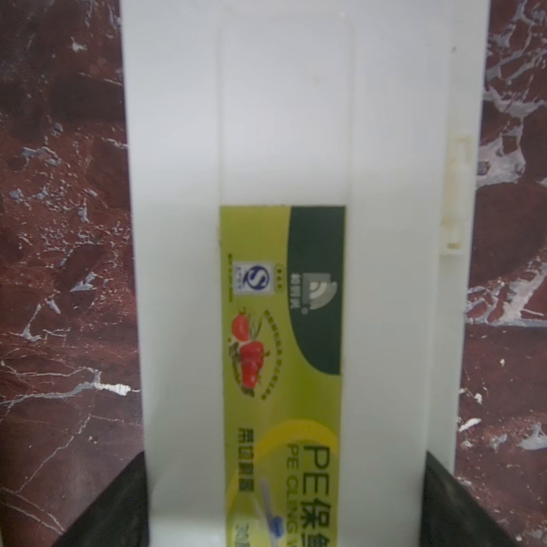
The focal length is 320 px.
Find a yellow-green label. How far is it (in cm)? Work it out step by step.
Location: (280, 242)
Opposite edges: (223, 390), (340, 390)
Size in pixels = 340 − 223 = 117 px
True size ≈ 2.9 cm
Distance from the camera = focal length × true size / size in pixels = 320 × 2.9 / 117 = 7.9 cm
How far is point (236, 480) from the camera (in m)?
0.083
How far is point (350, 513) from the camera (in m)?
0.084
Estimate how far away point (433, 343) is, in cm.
8.1
